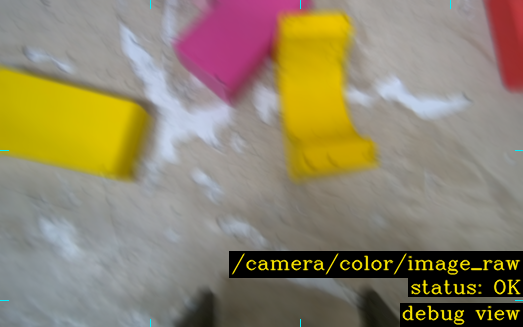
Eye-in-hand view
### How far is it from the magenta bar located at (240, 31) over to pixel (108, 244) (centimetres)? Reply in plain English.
In the real scene, the magenta bar located at (240, 31) and pixel (108, 244) are separated by 9.8 cm, point to point.

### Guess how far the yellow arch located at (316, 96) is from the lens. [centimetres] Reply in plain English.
Looking through the camera, the yellow arch located at (316, 96) is about 10.8 cm away.

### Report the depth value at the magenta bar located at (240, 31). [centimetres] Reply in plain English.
Looking through the camera, the magenta bar located at (240, 31) is about 10.8 cm away.

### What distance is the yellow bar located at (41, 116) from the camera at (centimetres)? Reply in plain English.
Seen from the camera, the yellow bar located at (41, 116) lies at a depth of 9.8 cm.

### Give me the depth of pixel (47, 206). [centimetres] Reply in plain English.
By my estimate, pixel (47, 206) is 10.8 cm from the camera.

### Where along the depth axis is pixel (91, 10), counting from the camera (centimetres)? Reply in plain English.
From where the picture was taken, pixel (91, 10) is about 12.2 cm away.

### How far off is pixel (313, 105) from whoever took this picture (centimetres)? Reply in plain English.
Measured from the camera, pixel (313, 105) is 10.7 cm away.

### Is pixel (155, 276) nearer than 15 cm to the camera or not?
yep

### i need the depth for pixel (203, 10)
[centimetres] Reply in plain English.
Pixel (203, 10) has a depth from the camera of 12.3 cm.

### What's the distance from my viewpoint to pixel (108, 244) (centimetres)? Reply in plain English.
The distance from the camera to pixel (108, 244) is 10.7 cm.

